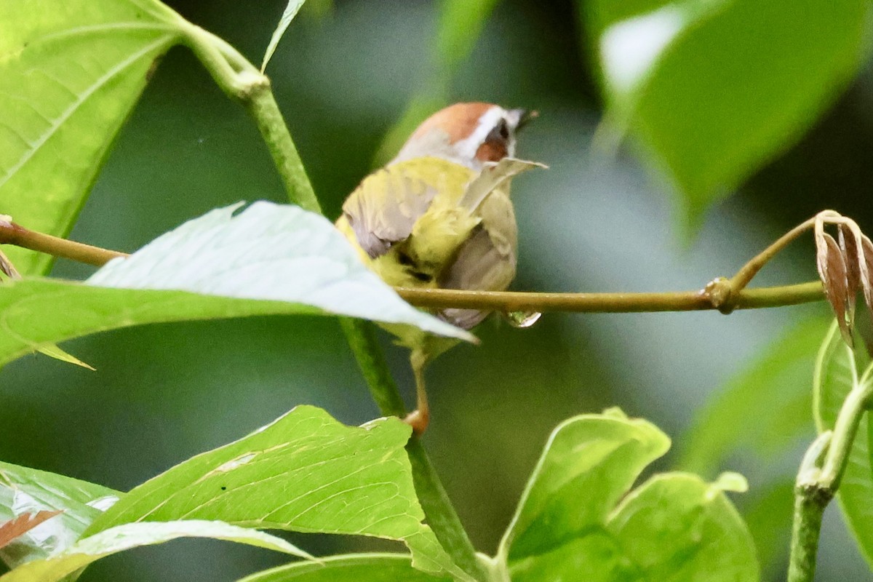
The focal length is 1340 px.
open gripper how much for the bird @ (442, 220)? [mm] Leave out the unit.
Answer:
51
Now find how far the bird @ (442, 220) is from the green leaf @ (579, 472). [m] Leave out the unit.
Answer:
0.089
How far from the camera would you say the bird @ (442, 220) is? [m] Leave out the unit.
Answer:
0.380
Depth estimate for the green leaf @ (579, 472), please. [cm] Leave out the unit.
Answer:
32.8
